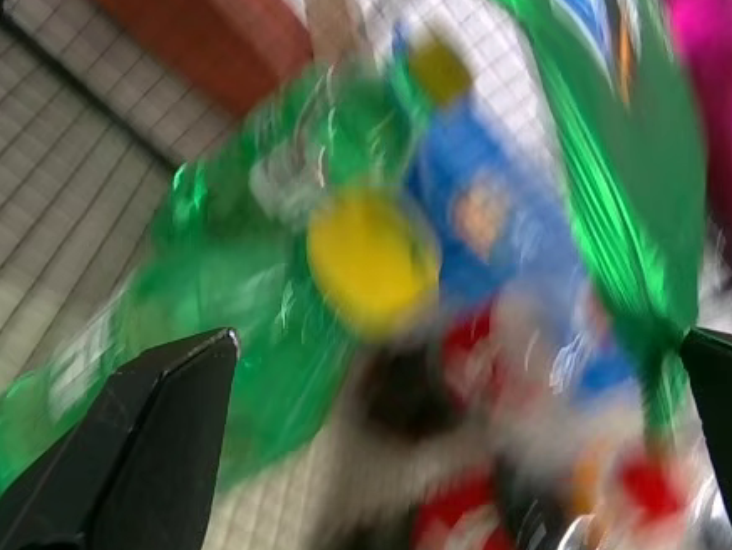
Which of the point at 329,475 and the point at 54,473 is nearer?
the point at 54,473

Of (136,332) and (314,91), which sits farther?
(314,91)

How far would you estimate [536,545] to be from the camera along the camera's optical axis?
0.226 meters

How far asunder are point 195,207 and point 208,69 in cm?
15.3

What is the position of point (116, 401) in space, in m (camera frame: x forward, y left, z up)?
(0.076, 0.028, -0.014)

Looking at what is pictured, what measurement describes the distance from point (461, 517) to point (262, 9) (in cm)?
32.1

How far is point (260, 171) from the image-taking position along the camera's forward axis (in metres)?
0.253

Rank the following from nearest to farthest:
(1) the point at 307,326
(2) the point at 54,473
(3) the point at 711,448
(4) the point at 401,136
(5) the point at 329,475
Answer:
(2) the point at 54,473
(3) the point at 711,448
(1) the point at 307,326
(4) the point at 401,136
(5) the point at 329,475

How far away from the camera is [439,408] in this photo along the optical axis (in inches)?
13.08

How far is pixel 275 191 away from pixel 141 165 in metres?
0.135

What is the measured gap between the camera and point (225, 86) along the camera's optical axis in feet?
1.343

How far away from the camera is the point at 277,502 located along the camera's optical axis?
29.8 cm

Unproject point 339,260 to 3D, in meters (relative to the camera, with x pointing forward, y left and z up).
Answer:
(0.136, 0.005, 0.003)

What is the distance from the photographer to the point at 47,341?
0.259 metres

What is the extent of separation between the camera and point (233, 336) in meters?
0.104

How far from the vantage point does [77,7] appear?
366 millimetres

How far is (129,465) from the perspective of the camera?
0.068 metres

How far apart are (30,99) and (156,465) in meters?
0.292

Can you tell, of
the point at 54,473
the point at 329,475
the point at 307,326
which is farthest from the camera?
the point at 329,475

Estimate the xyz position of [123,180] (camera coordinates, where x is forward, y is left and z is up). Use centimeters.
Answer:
(33.5, 11.9, 4.6)

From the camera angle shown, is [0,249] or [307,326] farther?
[0,249]

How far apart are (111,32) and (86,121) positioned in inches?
2.84

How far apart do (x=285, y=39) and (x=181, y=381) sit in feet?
1.237
